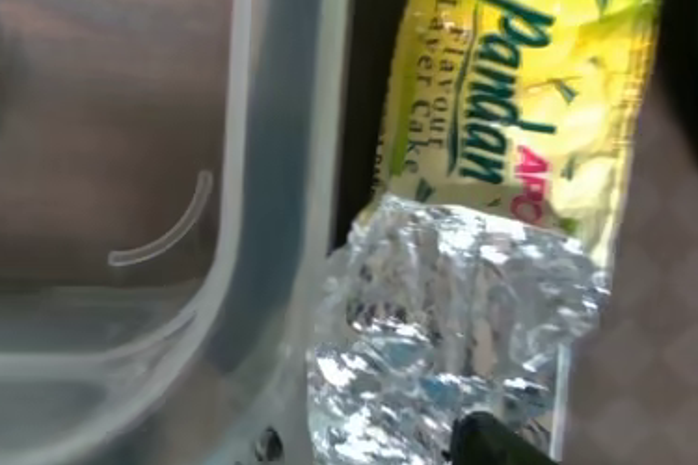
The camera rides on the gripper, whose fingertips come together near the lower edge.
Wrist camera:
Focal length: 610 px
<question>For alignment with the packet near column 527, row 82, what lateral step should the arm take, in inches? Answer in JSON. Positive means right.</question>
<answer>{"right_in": 2.1}</answer>
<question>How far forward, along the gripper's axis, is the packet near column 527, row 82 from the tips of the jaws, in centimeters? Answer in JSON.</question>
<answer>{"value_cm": 6.2}</answer>
